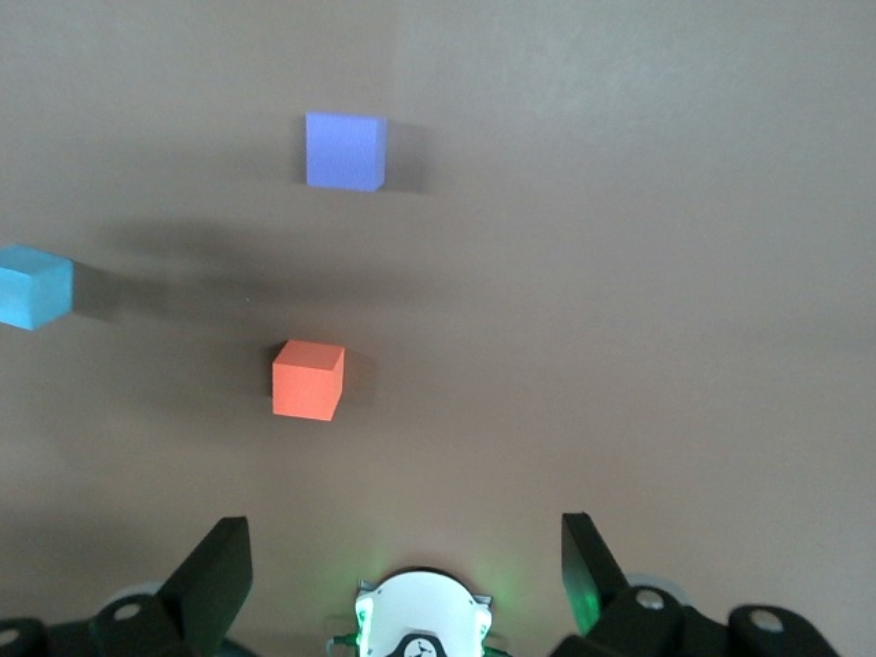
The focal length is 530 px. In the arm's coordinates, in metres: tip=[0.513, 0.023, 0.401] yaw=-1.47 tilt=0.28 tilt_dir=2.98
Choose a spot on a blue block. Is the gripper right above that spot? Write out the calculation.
Blue block: at (345, 143)
Spot straight below the gripper: (455, 242)
Offset right in the picture ~ -0.091 m
Offset up in the picture ~ 0.098 m
Picture right, in the arm's axes = (cos(yaw), sin(yaw)) = (cos(-1.47), sin(-1.47)) = (0.101, -0.995)
Picture up, in the arm's axes = (-sin(yaw), cos(yaw)) = (0.995, 0.101)
Move = offset right * picture right + offset up * picture up = -0.091 * (0.101, -0.995) + 0.098 * (0.995, 0.101) = (0.088, 0.100) m
New position = tip + move = (0.513, 0.023) + (0.088, 0.100) = (0.601, 0.123) m
Length of the move = sqrt(0.088**2 + 0.100**2) = 0.133 m
Lined up (within 0.02 m)? 0.133 >= 0.02, so no
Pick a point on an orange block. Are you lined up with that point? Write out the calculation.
Orange block: at (308, 368)
Spot straight below the gripper: (455, 242)
Offset right in the picture ~ -0.146 m
Offset up in the picture ~ -0.119 m
Picture right, in the arm's axes = (cos(yaw), sin(yaw)) = (cos(-1.47), sin(-1.47)) = (0.101, -0.995)
Picture up, in the arm's axes = (-sin(yaw), cos(yaw)) = (0.995, 0.101)
Move = offset right * picture right + offset up * picture up = -0.146 * (0.101, -0.995) + (-0.119) * (0.995, 0.101) = (-0.133, 0.133) m
New position = tip + move = (0.513, 0.023) + (-0.133, 0.133) = (0.380, 0.156) m
Length of the move = sqrt((-0.133)**2 + 0.133**2) = 0.188 m
Lined up (within 0.02 m)? 0.188 >= 0.02, so no
